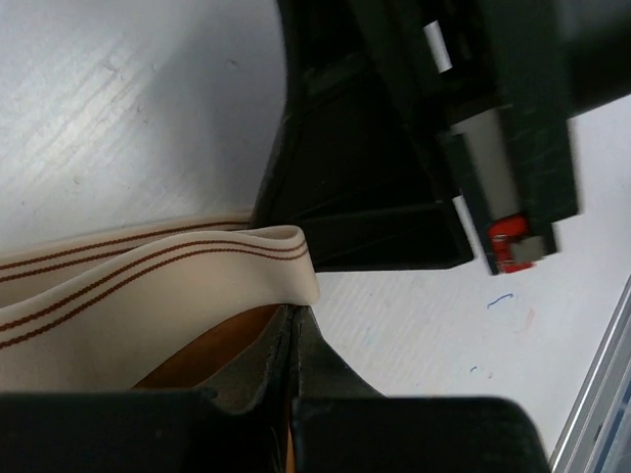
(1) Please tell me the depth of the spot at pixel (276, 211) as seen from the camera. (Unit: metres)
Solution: roughly 0.121 metres
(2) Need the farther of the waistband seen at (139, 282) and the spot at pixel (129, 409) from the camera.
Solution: the waistband seen at (139, 282)
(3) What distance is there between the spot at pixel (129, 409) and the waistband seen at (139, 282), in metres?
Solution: roughly 0.106 metres
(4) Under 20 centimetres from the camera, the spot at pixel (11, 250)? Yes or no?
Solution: yes
